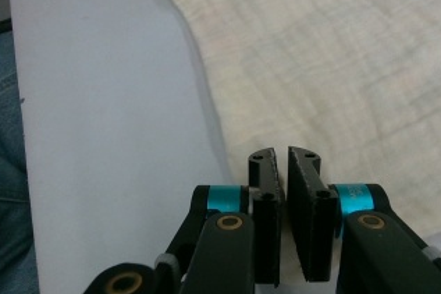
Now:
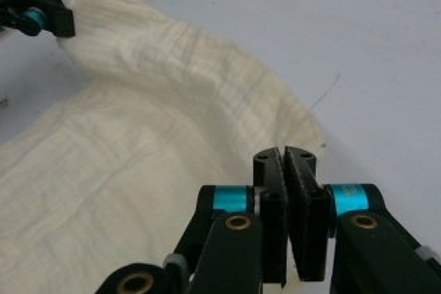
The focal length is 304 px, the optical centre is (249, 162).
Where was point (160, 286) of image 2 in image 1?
on the gripper
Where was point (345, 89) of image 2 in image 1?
out of view
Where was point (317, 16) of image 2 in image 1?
out of view
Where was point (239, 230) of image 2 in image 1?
on the gripper
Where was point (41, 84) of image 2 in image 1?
out of view
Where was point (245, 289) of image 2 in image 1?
on the gripper
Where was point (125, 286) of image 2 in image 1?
on the gripper
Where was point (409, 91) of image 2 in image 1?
out of view
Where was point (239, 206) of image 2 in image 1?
on the gripper
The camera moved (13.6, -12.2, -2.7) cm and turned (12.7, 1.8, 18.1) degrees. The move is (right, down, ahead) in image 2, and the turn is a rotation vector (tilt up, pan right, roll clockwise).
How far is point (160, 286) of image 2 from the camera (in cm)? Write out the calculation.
Match in image 1: it moves with the camera, so can't triangulate
Estimated depth ~ 5.4 cm
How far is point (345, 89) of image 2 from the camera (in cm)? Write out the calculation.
Match in image 1: out of view, so can't triangulate
Estimated depth ~ 21.3 cm
